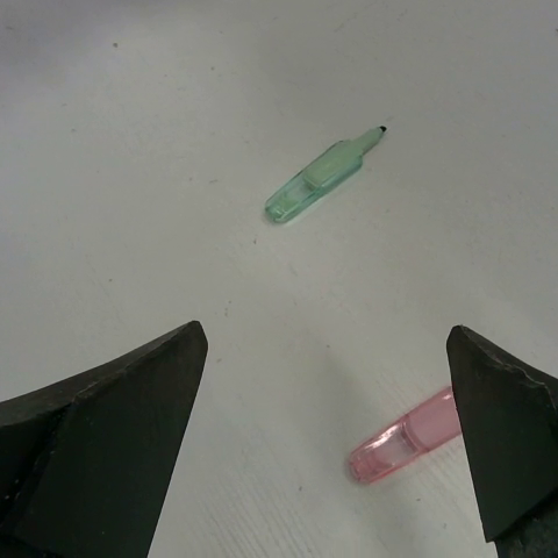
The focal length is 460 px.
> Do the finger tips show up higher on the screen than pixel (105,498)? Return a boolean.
True.
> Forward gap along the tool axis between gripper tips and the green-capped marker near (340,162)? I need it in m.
The gripper's remaining advance to be level with the green-capped marker near (340,162) is 0.207 meters.
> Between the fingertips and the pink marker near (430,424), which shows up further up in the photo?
In the photo, the fingertips appear further up.
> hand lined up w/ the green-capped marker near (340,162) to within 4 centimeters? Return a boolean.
False
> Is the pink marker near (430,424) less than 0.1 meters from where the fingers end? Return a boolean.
False
